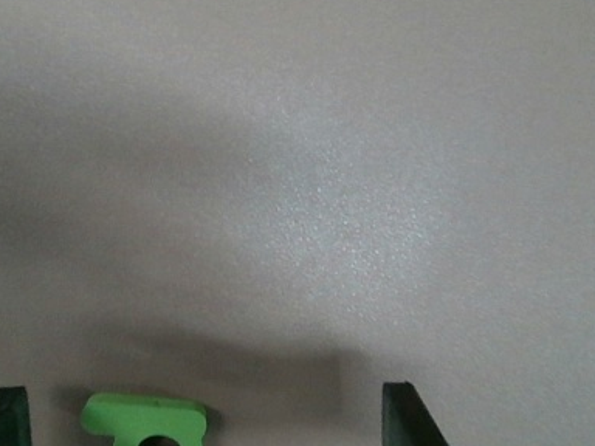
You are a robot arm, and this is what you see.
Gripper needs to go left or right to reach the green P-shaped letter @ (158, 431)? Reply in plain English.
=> Relative to the end effector, the green P-shaped letter @ (158, 431) falls on the left.
